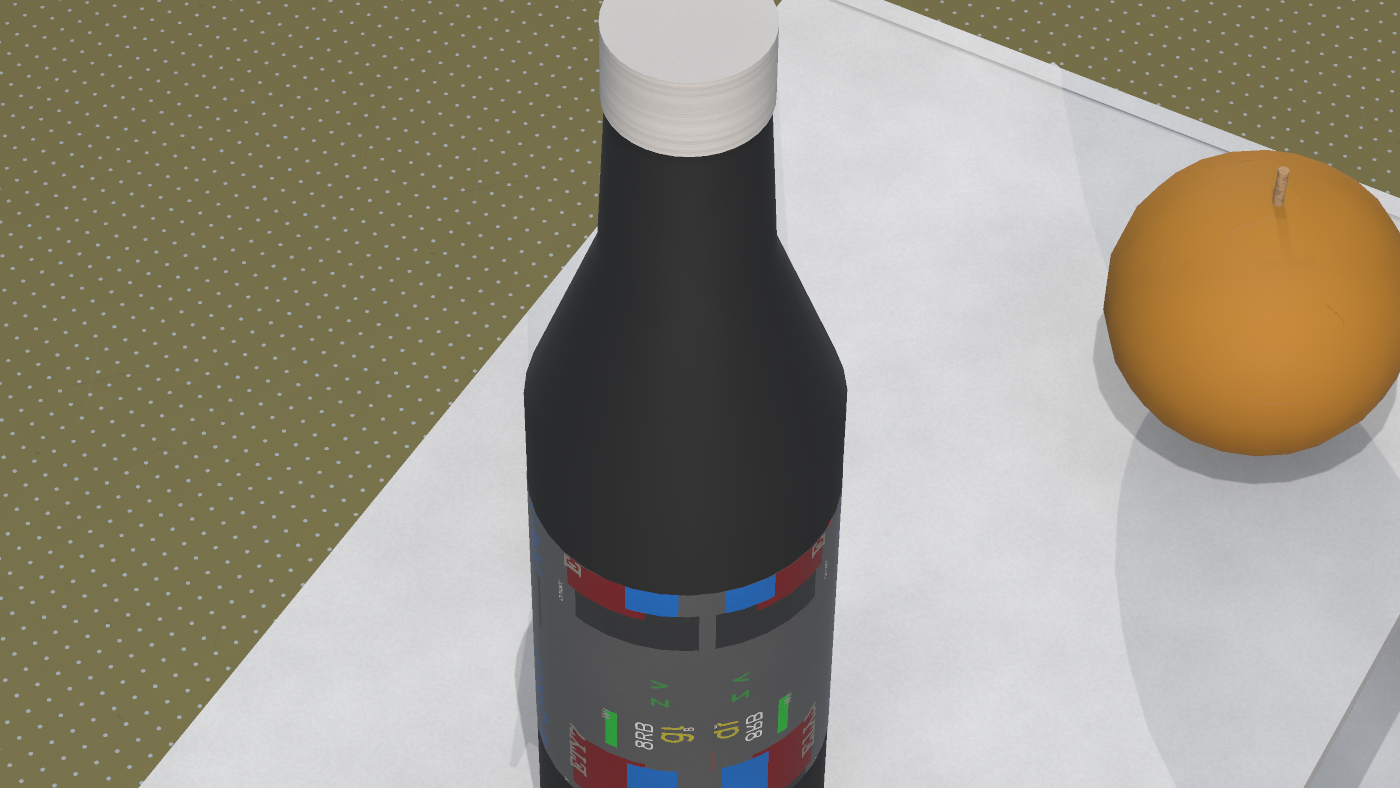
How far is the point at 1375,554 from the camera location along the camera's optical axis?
2.700ft

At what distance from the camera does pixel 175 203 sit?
8.604ft

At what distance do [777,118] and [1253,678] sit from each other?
0.668ft

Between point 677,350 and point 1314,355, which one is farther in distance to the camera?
point 1314,355

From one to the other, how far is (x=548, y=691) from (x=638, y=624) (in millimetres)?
48

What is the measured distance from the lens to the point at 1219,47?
2741 mm

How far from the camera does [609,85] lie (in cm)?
60.1

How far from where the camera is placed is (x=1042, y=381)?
2.812ft

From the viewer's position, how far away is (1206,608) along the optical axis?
0.81m

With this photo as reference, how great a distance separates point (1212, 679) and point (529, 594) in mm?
153

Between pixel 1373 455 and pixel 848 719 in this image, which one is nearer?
pixel 848 719

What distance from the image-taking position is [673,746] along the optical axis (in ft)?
2.31

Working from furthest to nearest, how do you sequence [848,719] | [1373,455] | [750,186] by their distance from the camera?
[1373,455]
[848,719]
[750,186]

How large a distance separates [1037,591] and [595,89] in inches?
75.42

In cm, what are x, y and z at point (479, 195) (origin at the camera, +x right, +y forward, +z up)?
(-16.0, 263.1, 14.4)

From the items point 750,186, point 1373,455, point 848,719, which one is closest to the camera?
point 750,186

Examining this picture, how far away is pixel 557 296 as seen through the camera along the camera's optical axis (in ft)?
2.87

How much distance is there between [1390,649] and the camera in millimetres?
987

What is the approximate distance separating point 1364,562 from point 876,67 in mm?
193

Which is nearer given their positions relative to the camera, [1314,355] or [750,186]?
[750,186]

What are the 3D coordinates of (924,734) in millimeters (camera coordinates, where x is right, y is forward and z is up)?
(49, 789, -74)

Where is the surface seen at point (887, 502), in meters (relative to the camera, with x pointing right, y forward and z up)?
(0.043, 0.832, -0.025)

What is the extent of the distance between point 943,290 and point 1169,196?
3.07 inches
